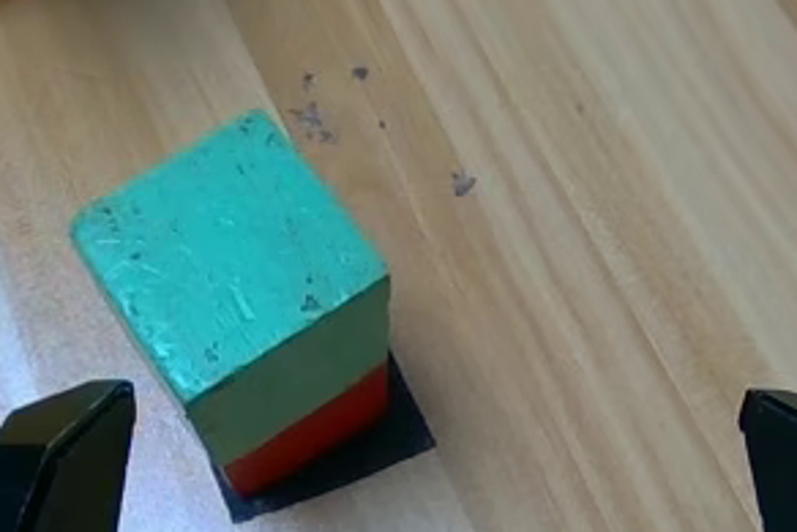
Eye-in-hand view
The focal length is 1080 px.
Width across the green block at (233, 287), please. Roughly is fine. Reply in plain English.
I'd say 42 mm.

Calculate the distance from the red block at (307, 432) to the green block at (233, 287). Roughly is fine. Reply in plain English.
That's roughly 57 mm.

